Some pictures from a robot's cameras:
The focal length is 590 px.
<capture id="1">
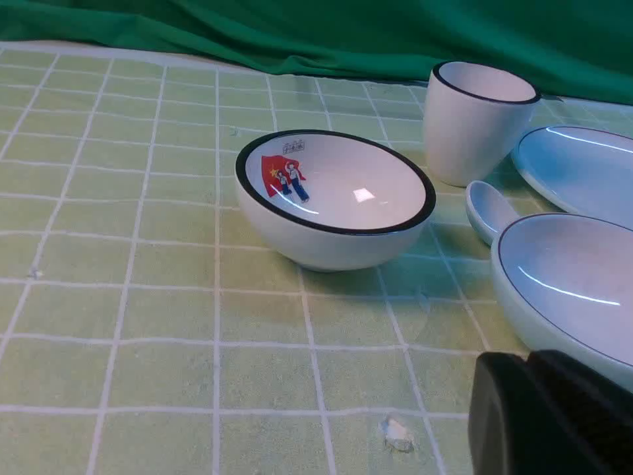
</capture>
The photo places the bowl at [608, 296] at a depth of 363 millimetres.
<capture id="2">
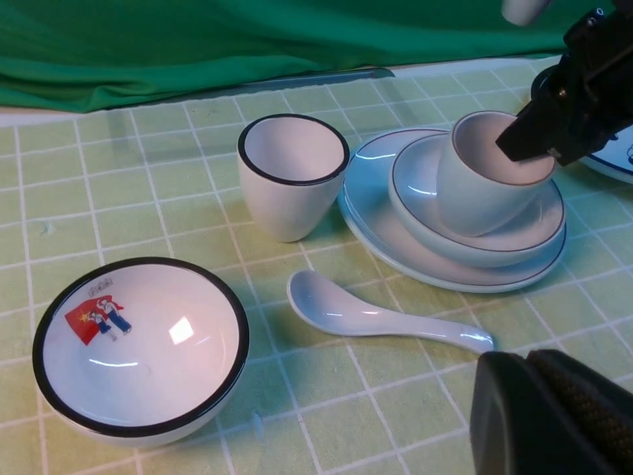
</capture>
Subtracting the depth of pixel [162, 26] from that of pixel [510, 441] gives -443 millimetres.
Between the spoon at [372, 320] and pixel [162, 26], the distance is 329 millimetres.
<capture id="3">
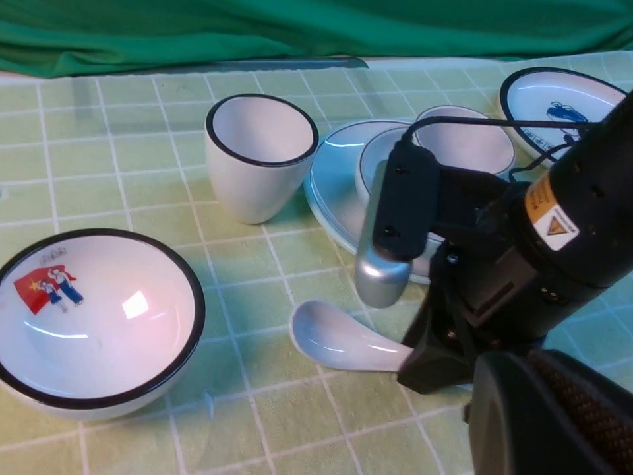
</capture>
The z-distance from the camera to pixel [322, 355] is 375 millimetres.
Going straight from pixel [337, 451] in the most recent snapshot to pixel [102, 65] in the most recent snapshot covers 390 millimetres.
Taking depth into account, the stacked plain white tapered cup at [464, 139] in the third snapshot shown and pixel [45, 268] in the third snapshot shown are 314 millimetres apart.
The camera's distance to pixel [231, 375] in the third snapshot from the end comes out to 279 millimetres.
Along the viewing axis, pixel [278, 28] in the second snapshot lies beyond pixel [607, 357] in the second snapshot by 153 millimetres.
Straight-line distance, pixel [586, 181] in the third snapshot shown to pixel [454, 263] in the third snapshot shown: 80 millimetres.
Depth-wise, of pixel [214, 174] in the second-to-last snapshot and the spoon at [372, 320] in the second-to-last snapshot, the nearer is the spoon at [372, 320] in the second-to-last snapshot.
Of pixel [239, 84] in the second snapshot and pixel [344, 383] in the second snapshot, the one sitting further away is pixel [239, 84] in the second snapshot.
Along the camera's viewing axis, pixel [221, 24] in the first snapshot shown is 590 millimetres out.
